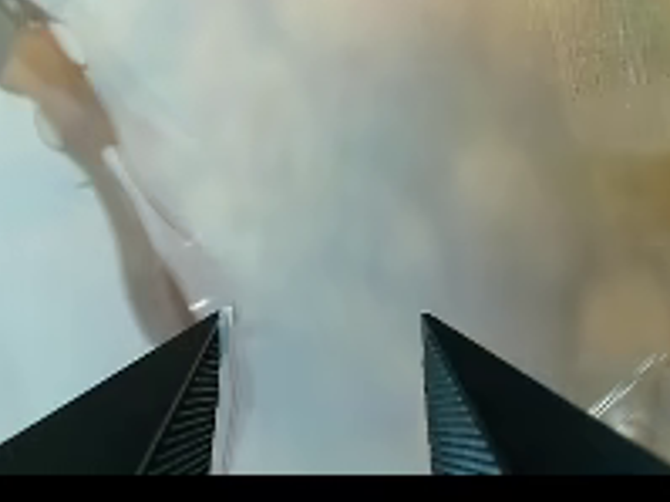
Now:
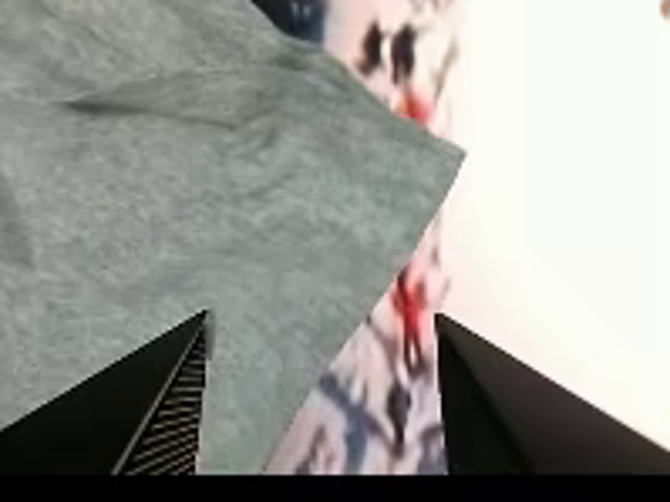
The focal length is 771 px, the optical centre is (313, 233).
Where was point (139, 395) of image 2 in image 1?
on the gripper
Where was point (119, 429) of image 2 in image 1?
on the gripper
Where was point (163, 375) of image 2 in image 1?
on the gripper
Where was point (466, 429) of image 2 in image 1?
on the gripper
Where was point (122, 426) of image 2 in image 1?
on the gripper
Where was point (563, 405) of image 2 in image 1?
on the gripper
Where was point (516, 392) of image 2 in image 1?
on the gripper
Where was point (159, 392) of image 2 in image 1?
on the gripper
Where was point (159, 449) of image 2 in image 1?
on the gripper
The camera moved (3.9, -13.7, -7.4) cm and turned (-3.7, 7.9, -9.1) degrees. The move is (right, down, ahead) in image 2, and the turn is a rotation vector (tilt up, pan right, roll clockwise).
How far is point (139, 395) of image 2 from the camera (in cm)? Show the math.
Match in image 1: it moves with the camera, so can't triangulate
Depth by eye: about 12.2 cm
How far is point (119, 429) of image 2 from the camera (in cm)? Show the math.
Match in image 1: it moves with the camera, so can't triangulate
Depth by eye: about 11.1 cm
